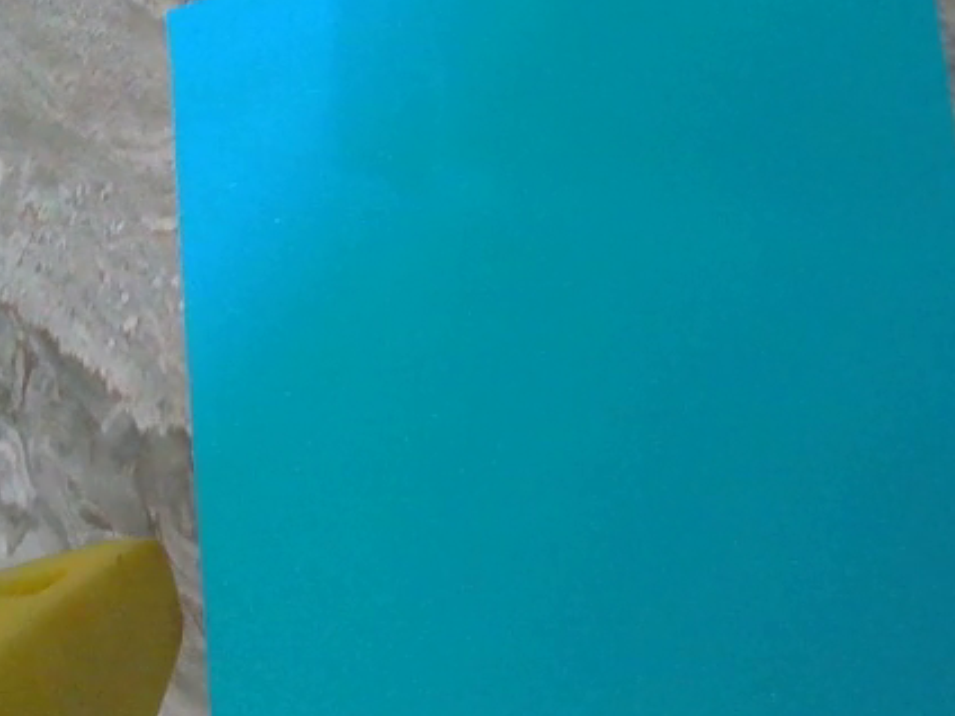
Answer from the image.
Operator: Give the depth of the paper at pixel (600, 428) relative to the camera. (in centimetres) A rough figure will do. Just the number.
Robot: 17
